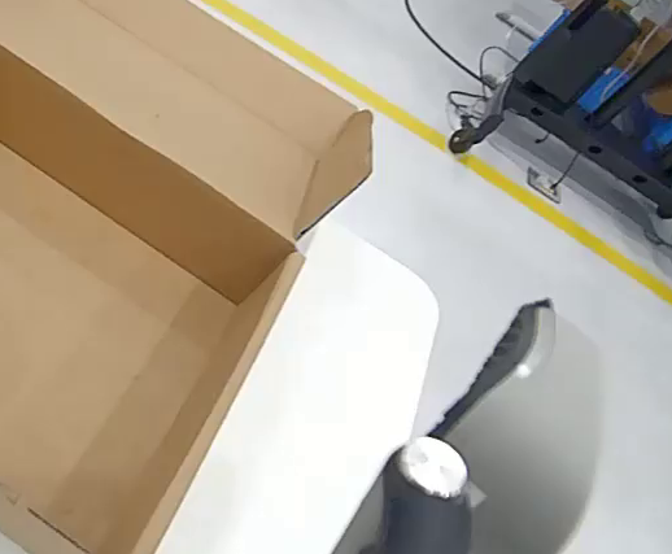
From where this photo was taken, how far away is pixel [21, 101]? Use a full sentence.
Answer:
From where the picture was taken, pixel [21, 101] is about 0.36 meters away.
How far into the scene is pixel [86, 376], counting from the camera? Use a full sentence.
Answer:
The estimated depth of pixel [86, 376] from the camera is 0.33 meters.
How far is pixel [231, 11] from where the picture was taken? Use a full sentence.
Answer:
From where the picture was taken, pixel [231, 11] is about 1.85 meters away.
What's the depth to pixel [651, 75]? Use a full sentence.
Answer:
The estimated depth of pixel [651, 75] from the camera is 2.05 meters.
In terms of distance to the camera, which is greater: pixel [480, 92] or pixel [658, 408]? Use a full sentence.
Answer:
Between pixel [480, 92] and pixel [658, 408], the one lying at greater depth is pixel [480, 92].
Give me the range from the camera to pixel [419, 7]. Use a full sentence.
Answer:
Measured from the camera, pixel [419, 7] is 2.51 meters away.
